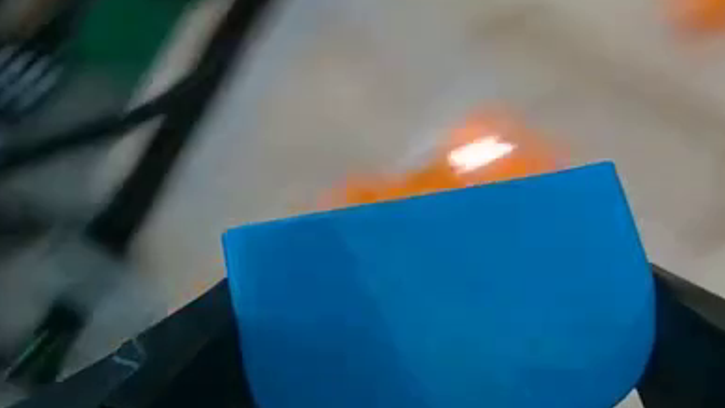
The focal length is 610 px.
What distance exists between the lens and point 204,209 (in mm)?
644

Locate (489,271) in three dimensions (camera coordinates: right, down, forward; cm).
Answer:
(1.7, 0.9, 8.2)

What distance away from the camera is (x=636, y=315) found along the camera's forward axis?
84 millimetres

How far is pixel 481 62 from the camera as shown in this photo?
433 mm

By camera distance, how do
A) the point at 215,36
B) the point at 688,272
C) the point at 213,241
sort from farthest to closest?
the point at 215,36, the point at 213,241, the point at 688,272

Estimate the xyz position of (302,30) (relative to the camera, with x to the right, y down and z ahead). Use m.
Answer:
(-0.058, -0.171, 0.599)

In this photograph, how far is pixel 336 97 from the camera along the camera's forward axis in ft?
1.763

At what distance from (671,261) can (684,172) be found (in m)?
0.050

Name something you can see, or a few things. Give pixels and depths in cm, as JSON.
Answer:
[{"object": "blue block", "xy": [440, 317], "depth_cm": 8.1}]

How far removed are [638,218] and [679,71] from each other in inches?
3.46

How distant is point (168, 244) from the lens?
2.225 feet

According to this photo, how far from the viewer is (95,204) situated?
2.520 ft

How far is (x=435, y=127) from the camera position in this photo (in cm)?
44.9

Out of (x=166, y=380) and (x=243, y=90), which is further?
(x=243, y=90)

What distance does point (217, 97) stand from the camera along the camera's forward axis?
2.239 feet

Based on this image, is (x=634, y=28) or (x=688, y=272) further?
(x=634, y=28)

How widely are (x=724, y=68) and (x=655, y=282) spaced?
0.283 m

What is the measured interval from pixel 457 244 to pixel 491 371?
18mm
